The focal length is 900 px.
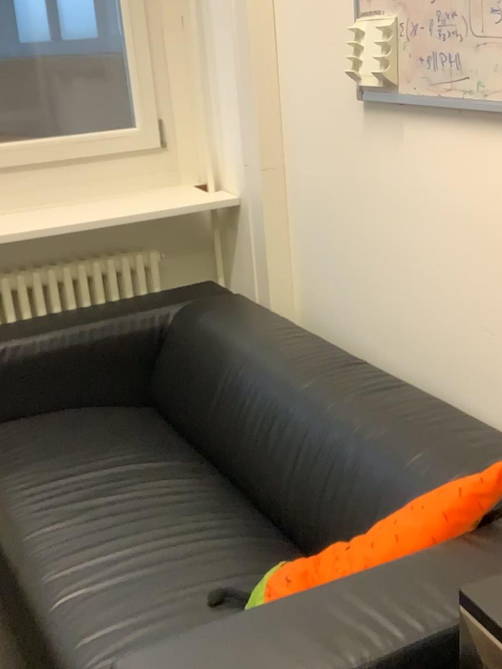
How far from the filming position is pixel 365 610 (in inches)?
48.1

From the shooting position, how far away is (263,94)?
2.36m

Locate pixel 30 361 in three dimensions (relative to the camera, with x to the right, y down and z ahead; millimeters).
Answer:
(-597, 72, 2452)

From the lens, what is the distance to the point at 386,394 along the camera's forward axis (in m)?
1.90

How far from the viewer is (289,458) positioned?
1888 mm

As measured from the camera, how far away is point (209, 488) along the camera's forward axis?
2.09m

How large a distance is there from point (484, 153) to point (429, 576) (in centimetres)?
76

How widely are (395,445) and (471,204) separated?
47cm

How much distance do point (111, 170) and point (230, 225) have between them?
43 centimetres

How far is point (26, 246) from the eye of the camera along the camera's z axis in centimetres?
271

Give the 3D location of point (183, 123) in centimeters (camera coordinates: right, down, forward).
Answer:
(-21, -67, 289)

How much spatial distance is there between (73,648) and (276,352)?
0.89 m

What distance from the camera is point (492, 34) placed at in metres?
1.51

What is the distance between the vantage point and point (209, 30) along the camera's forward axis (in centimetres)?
272

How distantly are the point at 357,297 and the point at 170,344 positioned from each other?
0.62 meters

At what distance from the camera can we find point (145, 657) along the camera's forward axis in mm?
1172

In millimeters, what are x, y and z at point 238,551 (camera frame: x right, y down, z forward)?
(-25, 436, 1806)
